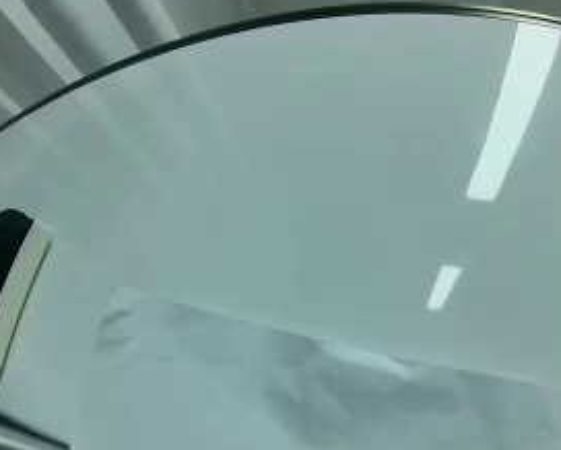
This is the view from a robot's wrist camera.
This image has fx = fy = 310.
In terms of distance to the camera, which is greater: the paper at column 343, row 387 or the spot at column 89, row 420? The spot at column 89, row 420.
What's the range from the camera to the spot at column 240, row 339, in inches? About 5.0 inches.
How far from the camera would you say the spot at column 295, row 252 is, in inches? About 5.7 inches.
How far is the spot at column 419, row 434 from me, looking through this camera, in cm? About 8.5 centimeters.
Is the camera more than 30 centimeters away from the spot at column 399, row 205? Nope.
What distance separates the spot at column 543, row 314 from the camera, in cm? About 9.4 centimeters.
